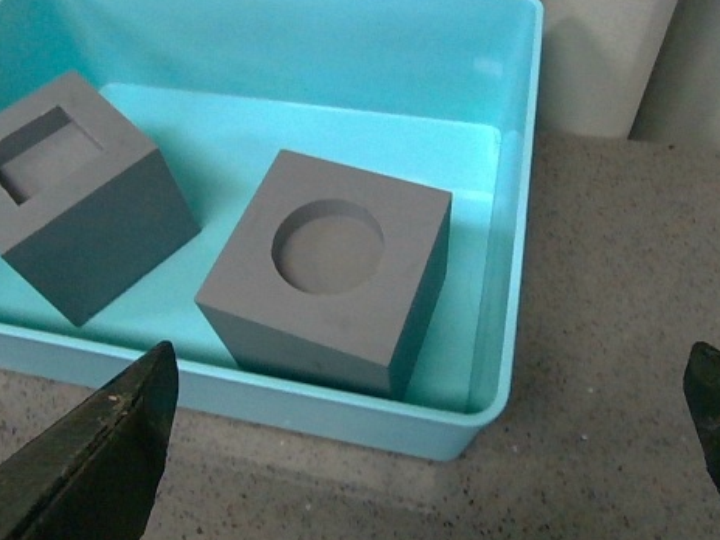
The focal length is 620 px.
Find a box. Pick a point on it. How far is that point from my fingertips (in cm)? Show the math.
Where the fingertips would meet: at (417, 359), depth ≈ 10.0 cm
Box: at (73, 196), depth ≈ 30.2 cm
Forward = object depth - fingertip depth = 30.2 - 10.0 = 20.2 cm
Right of the fingertips ≈ -15.3 cm
Down from the fingertips ≈ -3.4 cm
Total distance = √(forward² + right² + down²) = √(20.2² + (-15.3)² + (-3.4)²) = 25.6 cm
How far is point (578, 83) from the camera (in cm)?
38.4
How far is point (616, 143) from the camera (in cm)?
40.6
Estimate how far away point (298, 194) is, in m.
0.293
